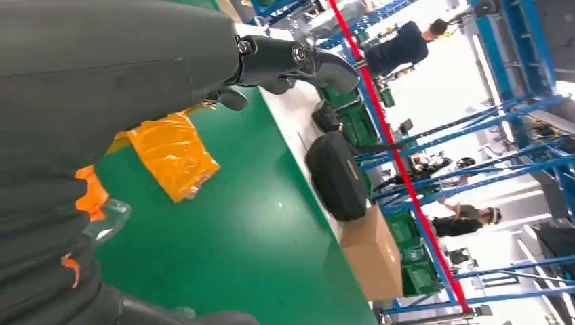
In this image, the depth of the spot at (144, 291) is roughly 32.6 cm.
